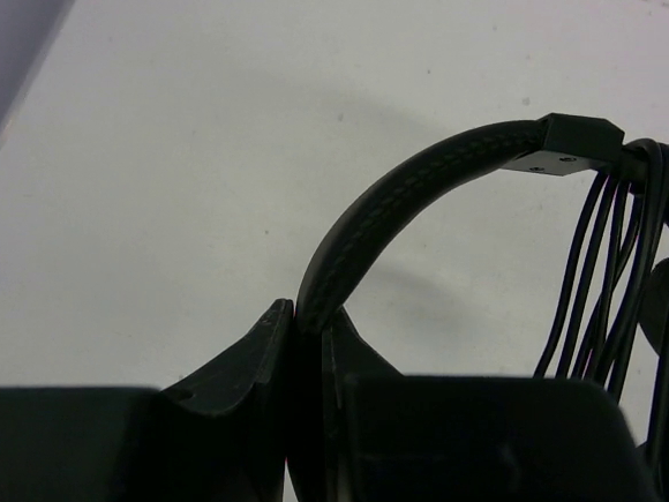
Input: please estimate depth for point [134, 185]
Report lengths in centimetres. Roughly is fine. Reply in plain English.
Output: Along the camera's viewing axis, point [134, 185] is 44 centimetres out.
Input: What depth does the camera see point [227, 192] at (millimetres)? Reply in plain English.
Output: Seen from the camera, point [227, 192] lies at a depth of 436 millimetres.
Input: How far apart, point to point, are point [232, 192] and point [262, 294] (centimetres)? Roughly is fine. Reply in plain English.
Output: The direct distance between point [232, 192] and point [262, 294] works out to 10 centimetres.
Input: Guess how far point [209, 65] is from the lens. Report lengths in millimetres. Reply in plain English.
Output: From where the picture was taken, point [209, 65] is about 456 millimetres away.
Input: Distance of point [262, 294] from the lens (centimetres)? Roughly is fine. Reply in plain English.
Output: The depth of point [262, 294] is 42 centimetres.
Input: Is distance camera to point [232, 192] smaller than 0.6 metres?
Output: yes
